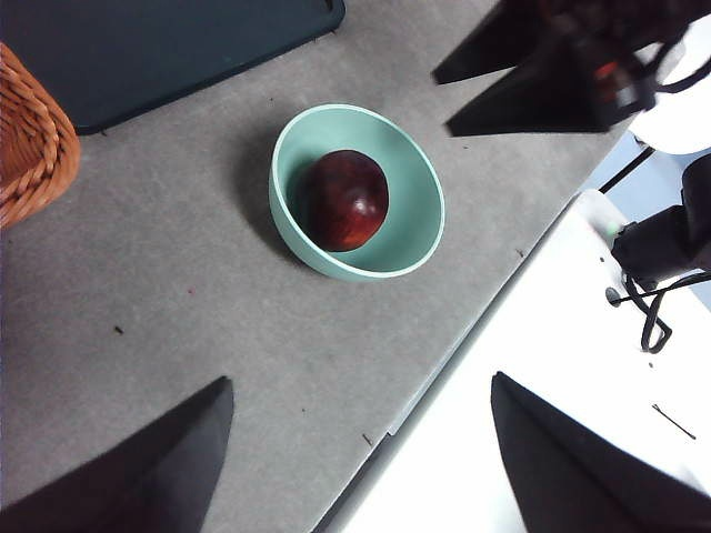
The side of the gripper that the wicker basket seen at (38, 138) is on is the left.
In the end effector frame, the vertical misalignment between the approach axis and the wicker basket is 4.5 cm up.
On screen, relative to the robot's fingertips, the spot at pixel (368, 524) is lower.
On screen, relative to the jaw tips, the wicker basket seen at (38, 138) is higher.
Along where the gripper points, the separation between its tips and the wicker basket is 13.2 cm.
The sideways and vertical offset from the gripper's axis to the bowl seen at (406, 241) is 2.8 cm right and 3.4 cm down.
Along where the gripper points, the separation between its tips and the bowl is 22.8 cm.
